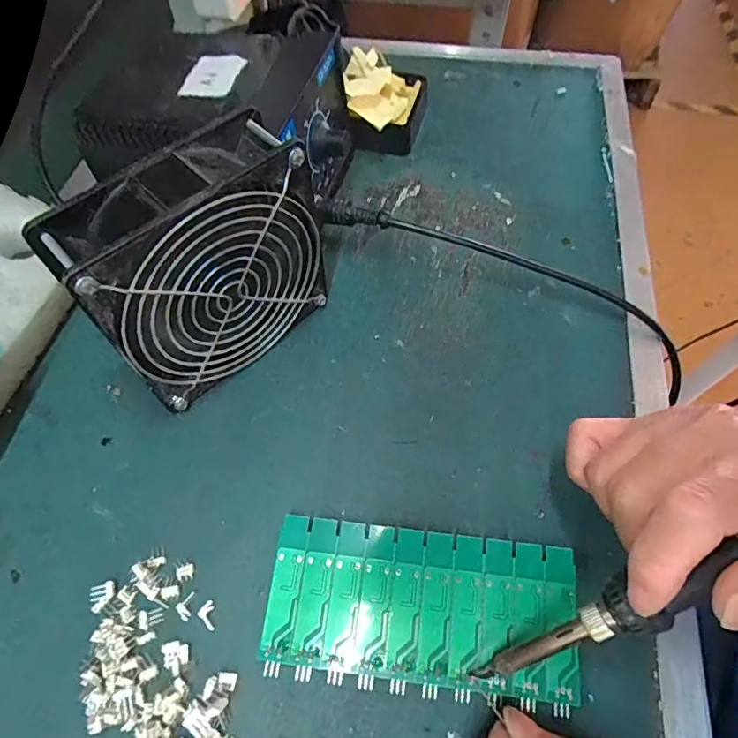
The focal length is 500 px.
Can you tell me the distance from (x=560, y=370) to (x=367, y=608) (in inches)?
6.86

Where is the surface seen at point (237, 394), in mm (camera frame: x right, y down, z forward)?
(-76, 15, 293)

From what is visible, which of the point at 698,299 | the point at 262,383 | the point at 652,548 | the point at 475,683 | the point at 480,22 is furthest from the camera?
the point at 698,299

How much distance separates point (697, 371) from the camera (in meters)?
0.813

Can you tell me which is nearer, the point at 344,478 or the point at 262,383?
the point at 344,478

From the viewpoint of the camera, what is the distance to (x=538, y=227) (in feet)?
1.166

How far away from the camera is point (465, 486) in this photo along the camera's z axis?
0.267 meters

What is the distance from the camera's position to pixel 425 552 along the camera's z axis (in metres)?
0.239

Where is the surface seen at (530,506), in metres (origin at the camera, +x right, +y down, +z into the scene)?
(0.084, 0.071, 0.261)

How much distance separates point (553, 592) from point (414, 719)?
0.269 feet

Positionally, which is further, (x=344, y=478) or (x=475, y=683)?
(x=344, y=478)

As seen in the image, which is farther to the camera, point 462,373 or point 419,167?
point 419,167

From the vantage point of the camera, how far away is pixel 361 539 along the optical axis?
0.794 ft

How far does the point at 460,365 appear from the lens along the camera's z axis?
0.303 meters

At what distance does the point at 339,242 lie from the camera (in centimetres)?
35.1

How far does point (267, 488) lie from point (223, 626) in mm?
66

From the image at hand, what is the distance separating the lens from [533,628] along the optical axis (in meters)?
0.225

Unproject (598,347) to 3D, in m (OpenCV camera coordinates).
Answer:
(0.141, -0.013, 0.309)

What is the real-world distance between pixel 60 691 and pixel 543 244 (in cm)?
36.8

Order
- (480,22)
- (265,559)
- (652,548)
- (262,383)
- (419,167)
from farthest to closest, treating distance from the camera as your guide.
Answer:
1. (480,22)
2. (419,167)
3. (262,383)
4. (265,559)
5. (652,548)

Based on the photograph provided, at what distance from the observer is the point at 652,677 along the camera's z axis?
222mm

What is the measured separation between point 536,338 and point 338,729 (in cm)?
23.2

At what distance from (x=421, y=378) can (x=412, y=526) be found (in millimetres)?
87
